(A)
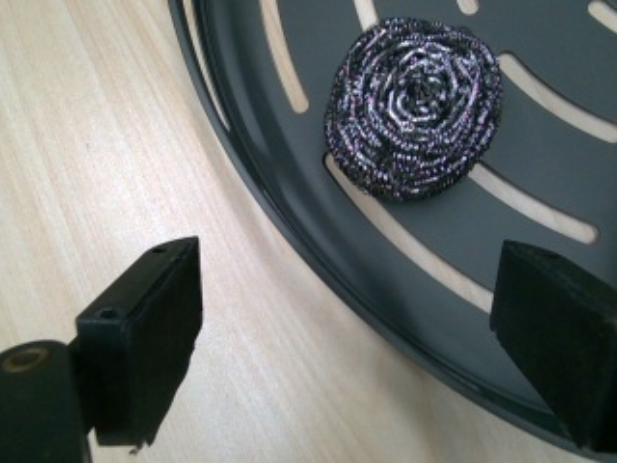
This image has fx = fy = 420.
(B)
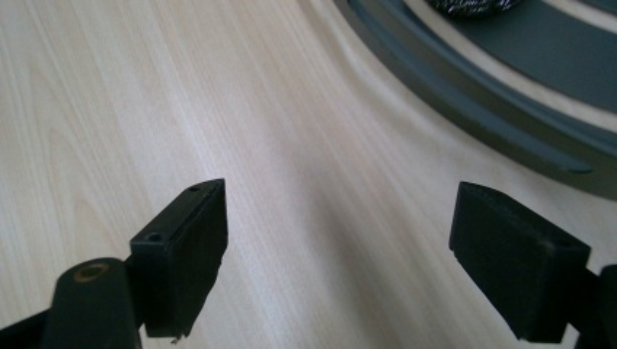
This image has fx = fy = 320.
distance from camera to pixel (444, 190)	0.14 metres
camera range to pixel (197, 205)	0.08 metres
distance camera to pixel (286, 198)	0.15 metres
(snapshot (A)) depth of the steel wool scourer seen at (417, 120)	0.13 metres
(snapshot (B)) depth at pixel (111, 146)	0.17 metres
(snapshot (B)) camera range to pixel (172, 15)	0.17 metres
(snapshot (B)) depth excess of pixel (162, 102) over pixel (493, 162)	0.03 metres
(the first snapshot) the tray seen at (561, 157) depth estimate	0.16 metres
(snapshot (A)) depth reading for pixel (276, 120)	0.18 metres
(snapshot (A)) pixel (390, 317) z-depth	0.17 metres
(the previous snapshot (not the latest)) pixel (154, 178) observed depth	0.18 metres
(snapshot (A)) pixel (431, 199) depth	0.17 metres
